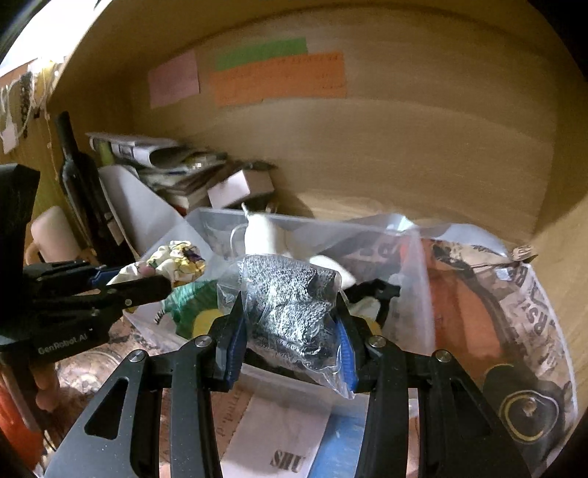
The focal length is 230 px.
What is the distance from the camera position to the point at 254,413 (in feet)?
0.463

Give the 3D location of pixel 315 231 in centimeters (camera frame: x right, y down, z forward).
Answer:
(2.7, -1.3, 23.3)

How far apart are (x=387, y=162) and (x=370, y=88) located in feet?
0.328

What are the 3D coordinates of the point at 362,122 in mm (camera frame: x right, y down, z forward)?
(94, -152, 246)

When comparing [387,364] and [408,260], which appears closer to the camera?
[387,364]

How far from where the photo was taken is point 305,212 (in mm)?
358

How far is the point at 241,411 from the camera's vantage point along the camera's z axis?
0.142m

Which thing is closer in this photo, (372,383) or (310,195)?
(372,383)

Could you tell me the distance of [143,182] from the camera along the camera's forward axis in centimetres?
27.3

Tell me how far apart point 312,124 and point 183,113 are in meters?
0.245

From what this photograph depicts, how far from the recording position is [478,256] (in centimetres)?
25.8

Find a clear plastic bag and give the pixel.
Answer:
(290, 298)

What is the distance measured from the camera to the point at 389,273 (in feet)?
0.770

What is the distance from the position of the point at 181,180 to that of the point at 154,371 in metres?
0.265

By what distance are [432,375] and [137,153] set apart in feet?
1.211

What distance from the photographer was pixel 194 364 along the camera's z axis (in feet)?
0.202

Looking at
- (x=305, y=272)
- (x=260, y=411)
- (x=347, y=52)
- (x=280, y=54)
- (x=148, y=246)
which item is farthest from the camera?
(x=148, y=246)

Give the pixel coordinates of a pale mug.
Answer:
(55, 232)

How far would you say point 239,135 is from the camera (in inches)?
12.74

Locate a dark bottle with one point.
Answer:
(81, 177)
